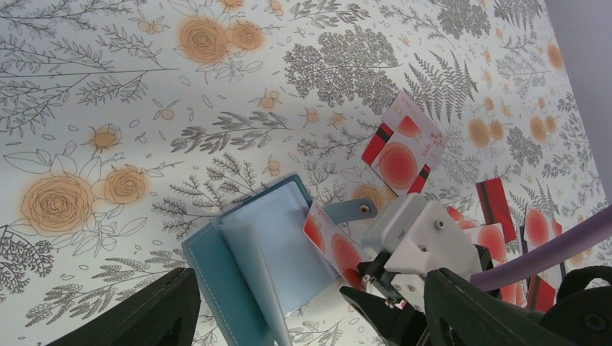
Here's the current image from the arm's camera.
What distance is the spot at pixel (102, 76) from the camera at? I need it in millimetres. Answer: 238 mm
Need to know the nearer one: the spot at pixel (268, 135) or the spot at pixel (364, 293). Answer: the spot at pixel (364, 293)
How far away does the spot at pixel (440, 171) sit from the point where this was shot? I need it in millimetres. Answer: 378 mm
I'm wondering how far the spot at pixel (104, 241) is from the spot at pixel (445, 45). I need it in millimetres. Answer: 451 mm
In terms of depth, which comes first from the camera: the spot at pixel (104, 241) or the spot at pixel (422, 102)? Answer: the spot at pixel (104, 241)
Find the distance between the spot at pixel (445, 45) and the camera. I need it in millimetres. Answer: 425 mm
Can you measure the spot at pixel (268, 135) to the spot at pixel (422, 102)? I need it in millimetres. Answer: 208 mm
